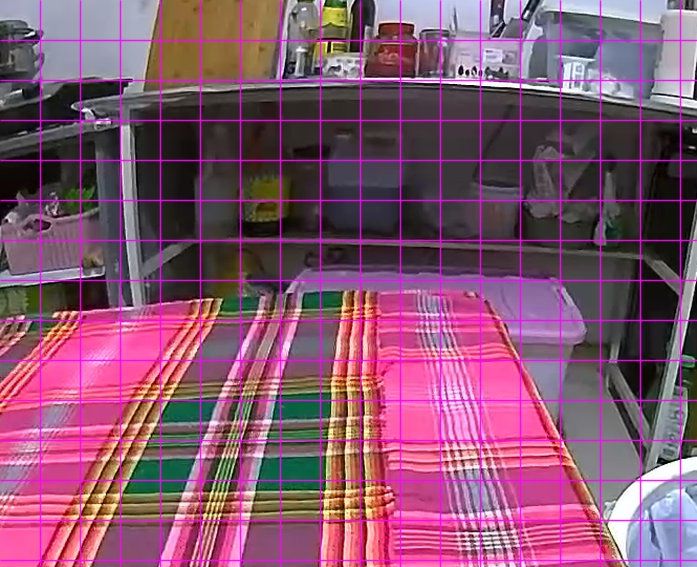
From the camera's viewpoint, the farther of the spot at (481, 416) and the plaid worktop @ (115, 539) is the spot at (481, 416).
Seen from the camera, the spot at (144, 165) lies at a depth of 1.19 m.
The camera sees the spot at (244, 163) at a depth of 1.39 m.
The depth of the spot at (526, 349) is 1.03 m.
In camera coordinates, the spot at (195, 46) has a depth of 1.42 m.
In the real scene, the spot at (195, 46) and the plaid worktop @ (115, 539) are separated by 1.34 m, point to point.
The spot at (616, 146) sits 1.32 m from the camera.
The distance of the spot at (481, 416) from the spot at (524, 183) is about 1.12 m.
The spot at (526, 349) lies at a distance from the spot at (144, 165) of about 0.79 m.
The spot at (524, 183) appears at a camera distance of 1.42 m.
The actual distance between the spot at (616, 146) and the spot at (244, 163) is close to 0.80 m.
